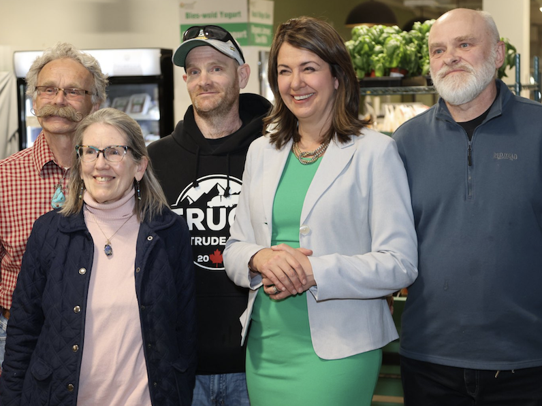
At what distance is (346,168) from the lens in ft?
6.61

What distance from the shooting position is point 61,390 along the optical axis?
199 cm

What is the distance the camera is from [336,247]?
199 cm

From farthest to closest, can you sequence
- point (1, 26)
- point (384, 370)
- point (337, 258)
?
1. point (1, 26)
2. point (384, 370)
3. point (337, 258)

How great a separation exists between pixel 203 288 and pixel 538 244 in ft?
3.44

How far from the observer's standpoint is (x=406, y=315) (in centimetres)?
228

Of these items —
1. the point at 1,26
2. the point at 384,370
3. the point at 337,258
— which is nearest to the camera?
the point at 337,258

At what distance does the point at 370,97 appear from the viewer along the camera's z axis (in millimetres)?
8966

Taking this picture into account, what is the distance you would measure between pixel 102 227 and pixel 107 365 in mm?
393

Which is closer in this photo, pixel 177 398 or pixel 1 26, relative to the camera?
pixel 177 398

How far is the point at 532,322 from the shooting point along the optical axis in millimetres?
2139

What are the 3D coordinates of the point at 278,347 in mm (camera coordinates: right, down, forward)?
(22, 400, 2016)

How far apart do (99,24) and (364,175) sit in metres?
6.84

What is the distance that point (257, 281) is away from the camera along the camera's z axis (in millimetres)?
2040

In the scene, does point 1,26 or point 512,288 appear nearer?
point 512,288

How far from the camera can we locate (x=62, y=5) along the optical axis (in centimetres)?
838

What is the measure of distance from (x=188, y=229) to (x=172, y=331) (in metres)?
0.40

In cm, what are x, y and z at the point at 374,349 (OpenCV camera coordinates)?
(28, 40, 197)

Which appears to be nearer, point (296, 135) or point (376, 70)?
point (296, 135)

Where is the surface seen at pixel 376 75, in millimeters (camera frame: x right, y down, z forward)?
(596, -721, 4097)

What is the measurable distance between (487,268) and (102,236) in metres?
1.12

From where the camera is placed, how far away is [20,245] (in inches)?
91.2

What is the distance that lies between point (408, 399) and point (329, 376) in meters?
0.46
